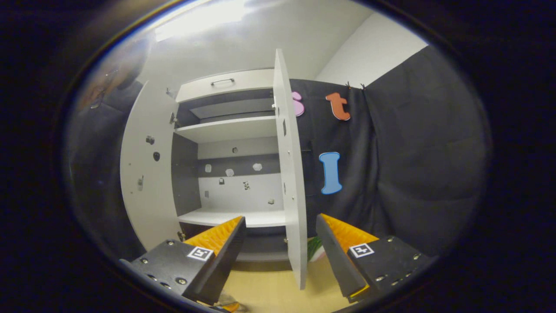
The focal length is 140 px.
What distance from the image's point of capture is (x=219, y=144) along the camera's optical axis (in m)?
0.78

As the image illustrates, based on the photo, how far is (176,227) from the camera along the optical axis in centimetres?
40.1

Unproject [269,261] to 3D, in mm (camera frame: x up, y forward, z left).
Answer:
(-507, 460, 38)

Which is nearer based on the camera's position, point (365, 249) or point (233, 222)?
point (365, 249)

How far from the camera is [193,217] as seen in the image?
51.1 cm

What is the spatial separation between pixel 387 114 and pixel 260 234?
131.3 centimetres

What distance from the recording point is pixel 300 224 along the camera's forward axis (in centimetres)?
22.8

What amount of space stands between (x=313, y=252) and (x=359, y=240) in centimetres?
70.0

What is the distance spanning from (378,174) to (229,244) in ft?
3.81

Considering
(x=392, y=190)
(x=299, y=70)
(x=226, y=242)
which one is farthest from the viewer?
(x=299, y=70)

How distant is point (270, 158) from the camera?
0.79m

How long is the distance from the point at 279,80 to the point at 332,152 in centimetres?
72.8

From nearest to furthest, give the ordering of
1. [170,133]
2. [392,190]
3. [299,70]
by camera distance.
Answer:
[170,133] → [392,190] → [299,70]

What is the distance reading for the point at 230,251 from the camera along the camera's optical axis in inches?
3.31

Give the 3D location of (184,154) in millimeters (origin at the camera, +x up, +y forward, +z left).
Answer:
(33, 596, 479)

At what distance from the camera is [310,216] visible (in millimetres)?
855

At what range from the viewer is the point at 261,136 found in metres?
0.78

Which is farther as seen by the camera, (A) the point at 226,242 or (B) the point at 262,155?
(B) the point at 262,155

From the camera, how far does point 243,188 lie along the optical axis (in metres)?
0.77

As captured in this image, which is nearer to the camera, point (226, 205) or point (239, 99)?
point (239, 99)

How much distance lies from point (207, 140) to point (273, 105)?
45.5 cm

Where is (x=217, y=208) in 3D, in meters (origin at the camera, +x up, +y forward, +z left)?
(-0.331, 0.740, 0.368)

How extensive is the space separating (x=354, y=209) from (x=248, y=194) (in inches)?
30.26
